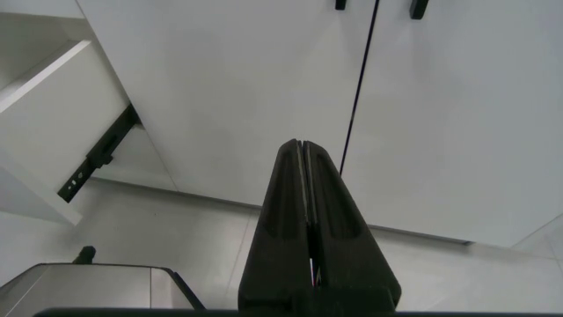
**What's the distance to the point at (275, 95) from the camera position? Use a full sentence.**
The range from the camera to the point at (275, 95) is 44.1 centimeters.

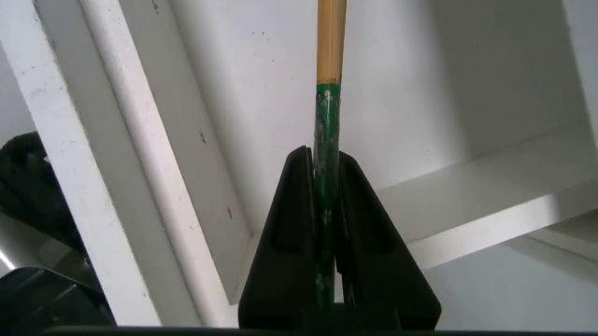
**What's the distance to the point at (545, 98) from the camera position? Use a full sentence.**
The range from the camera to the point at (545, 98) is 31.4 centimeters.

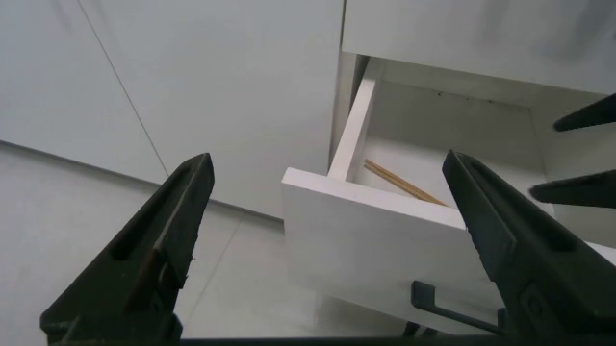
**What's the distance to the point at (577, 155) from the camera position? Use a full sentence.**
The range from the camera to the point at (577, 155) is 41.4 centimeters.

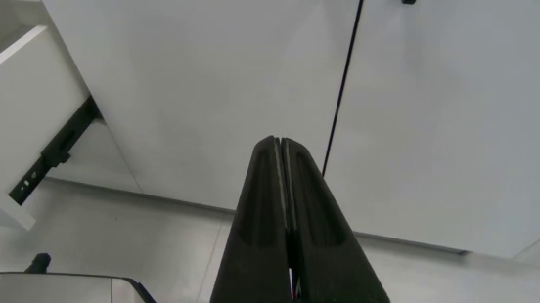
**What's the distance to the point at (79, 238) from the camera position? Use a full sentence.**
The range from the camera to the point at (79, 238) is 74.9 centimeters.

